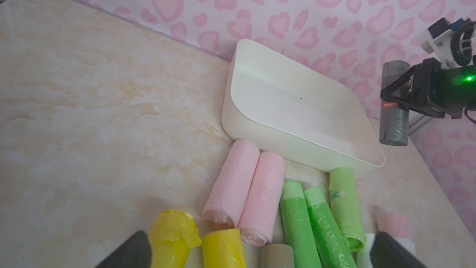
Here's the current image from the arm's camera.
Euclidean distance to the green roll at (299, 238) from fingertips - 25.6 centimetres
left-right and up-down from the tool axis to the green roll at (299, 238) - right by 5.6 centimetres, then down by 20.1 centimetres
